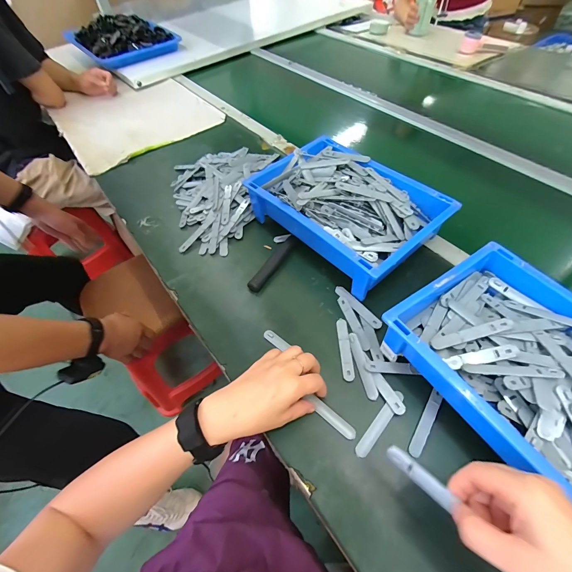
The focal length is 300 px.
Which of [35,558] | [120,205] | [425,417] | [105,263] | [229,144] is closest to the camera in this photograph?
[35,558]

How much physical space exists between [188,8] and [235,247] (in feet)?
5.137

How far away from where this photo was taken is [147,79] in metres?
1.028

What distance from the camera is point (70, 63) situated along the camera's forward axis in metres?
1.133

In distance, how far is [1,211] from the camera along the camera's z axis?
1078 millimetres

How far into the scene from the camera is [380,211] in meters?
0.482

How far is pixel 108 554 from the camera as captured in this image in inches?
33.69

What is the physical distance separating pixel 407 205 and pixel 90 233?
785 mm

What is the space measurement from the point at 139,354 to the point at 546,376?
27.07 inches

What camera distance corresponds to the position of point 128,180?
693mm

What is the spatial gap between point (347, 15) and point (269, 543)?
6.199ft

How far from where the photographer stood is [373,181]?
515 millimetres

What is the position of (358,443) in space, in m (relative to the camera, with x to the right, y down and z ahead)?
(0.087, 0.189, 0.358)

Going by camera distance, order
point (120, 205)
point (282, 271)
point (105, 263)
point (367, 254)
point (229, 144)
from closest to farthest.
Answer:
1. point (367, 254)
2. point (282, 271)
3. point (120, 205)
4. point (229, 144)
5. point (105, 263)

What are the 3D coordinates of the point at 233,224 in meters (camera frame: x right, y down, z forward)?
(-0.102, -0.119, 0.576)

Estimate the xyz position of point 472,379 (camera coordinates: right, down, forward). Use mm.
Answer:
(218, 110, 349)

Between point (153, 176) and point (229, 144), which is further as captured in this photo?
point (229, 144)

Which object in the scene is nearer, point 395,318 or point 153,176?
point 395,318

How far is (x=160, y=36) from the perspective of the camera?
43.26 inches

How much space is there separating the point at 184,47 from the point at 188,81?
22.4 centimetres

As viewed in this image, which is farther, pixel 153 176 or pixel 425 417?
pixel 153 176

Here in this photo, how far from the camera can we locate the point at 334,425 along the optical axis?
0.369 m

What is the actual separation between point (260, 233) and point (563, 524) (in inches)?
20.67
